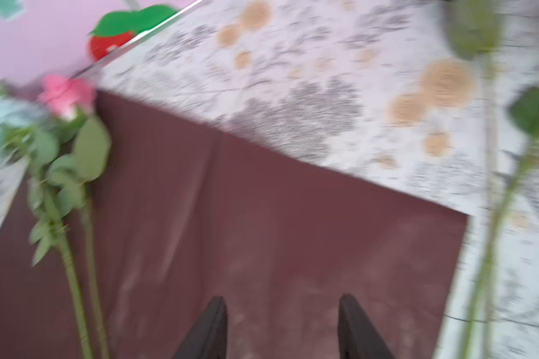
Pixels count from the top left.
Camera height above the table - 27.9 centimetres
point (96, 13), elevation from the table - 4.1 centimetres
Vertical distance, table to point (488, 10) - 3.0 centimetres
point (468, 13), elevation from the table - 2.9 centimetres
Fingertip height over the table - 18.0 centimetres
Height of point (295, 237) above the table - 0.0 centimetres
